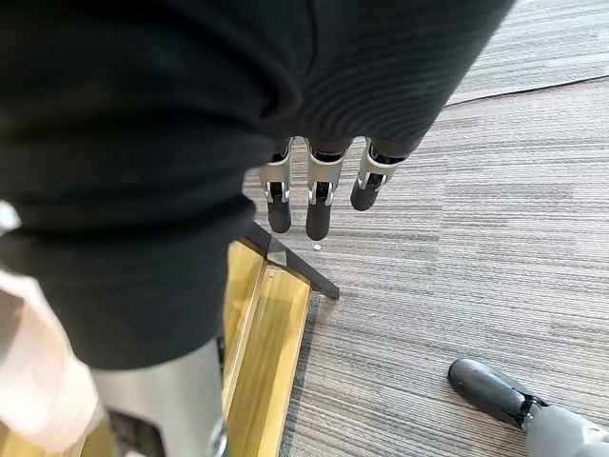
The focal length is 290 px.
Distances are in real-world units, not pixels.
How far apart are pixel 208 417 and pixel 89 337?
1.21 inches

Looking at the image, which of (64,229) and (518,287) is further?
(518,287)

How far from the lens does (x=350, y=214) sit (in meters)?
0.67

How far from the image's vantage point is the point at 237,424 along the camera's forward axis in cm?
47.3

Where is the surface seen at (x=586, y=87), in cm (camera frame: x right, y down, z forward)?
(56.9, -30.0, 54.8)

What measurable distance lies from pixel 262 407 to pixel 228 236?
51.2 cm

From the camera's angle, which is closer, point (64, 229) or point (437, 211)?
point (64, 229)

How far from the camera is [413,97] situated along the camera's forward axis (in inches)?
2.49

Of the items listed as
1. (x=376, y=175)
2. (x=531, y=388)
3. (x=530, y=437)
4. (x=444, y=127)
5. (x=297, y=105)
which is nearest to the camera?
(x=297, y=105)

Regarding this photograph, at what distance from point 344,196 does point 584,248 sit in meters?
0.44

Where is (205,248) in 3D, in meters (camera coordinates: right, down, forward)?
(-0.017, 0.002, 0.054)

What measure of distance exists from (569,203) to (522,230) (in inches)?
3.52

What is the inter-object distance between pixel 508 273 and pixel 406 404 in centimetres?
28.9

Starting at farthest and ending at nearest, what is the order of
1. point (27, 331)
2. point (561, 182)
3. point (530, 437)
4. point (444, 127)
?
point (444, 127), point (561, 182), point (530, 437), point (27, 331)

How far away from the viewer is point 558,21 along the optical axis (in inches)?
24.08

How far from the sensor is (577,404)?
411mm

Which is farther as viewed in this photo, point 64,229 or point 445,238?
point 445,238

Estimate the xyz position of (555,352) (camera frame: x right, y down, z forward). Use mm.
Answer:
(403, 176, 443)

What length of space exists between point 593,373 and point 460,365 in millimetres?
181

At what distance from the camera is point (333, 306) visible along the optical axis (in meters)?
0.61

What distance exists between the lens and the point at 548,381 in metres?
0.43

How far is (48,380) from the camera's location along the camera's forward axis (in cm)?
19.0

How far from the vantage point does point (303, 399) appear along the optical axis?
1.870 feet
